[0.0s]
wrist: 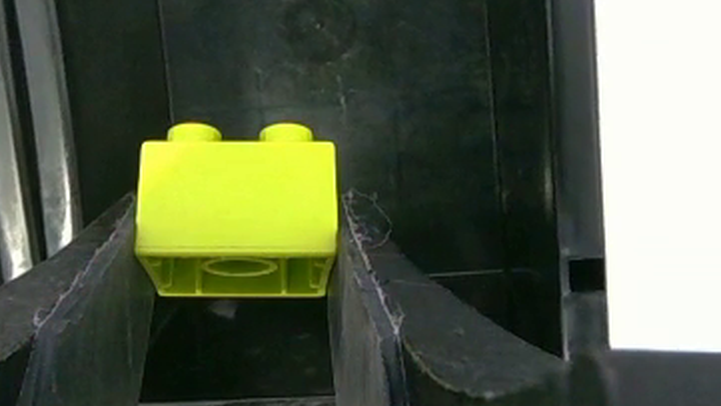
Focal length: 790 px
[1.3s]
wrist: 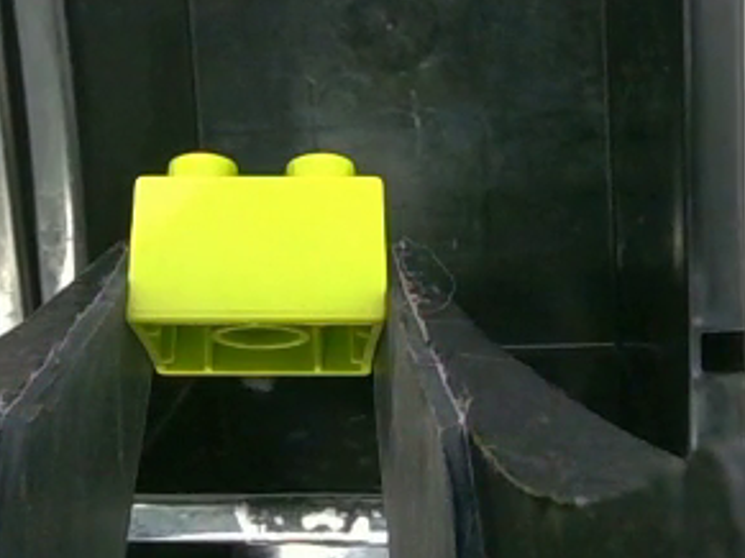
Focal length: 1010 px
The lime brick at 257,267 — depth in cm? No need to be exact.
13 cm.
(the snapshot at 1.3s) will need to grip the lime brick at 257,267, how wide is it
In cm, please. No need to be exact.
3 cm.
